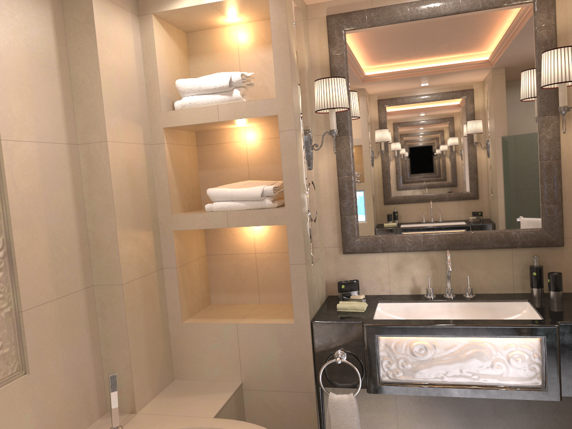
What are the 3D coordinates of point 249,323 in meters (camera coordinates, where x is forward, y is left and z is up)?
(2.48, 0.18, -0.55)

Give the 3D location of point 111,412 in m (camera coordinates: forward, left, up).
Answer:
(2.09, 0.74, -0.83)

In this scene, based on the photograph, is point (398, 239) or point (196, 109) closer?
point (196, 109)

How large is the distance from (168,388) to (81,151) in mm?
1248

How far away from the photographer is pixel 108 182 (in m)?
2.19

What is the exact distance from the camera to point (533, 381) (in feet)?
7.02

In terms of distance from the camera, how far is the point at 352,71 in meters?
2.70

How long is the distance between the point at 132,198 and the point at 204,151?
0.64m

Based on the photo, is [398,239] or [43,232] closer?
[43,232]

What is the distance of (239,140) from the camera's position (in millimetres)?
2795

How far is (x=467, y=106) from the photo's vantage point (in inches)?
101

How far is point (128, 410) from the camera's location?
2275 millimetres

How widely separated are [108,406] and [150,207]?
96 cm

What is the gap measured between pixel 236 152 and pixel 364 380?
1390 mm

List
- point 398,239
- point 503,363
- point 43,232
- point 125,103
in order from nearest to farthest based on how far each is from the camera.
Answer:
point 43,232 → point 503,363 → point 125,103 → point 398,239

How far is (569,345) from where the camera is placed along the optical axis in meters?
2.11

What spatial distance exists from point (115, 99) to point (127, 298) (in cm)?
91

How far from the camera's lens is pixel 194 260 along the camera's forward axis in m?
2.75

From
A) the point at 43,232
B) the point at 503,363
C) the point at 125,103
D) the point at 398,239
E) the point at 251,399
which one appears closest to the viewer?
the point at 43,232

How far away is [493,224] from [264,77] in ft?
4.77

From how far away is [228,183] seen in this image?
9.31 feet

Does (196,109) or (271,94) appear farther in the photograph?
(271,94)

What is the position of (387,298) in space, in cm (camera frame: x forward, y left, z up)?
(272, -56, -46)
